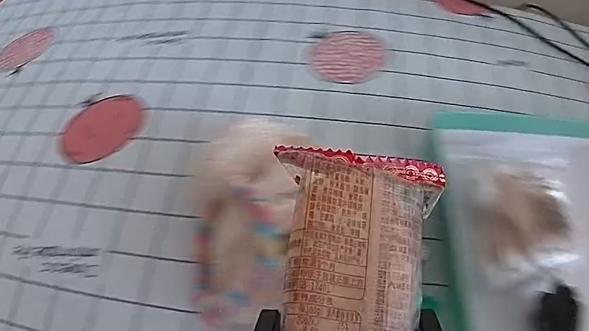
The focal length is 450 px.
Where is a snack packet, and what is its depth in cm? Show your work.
Location: (354, 291)
Endpoints: (280, 312), (417, 322)
Span in pixels = √((417 - 280)² + (322 - 312)²) = 137 px
True span ≈ 3.5 cm
Depth = focal length × true span / span in pixels = 450 × 3.5 / 137 = 11.5 cm
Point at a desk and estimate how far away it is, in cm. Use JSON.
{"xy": [56, 233], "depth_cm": 24.2}
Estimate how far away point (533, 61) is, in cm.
36.7
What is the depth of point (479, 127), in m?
0.283
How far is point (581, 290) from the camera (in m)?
0.244
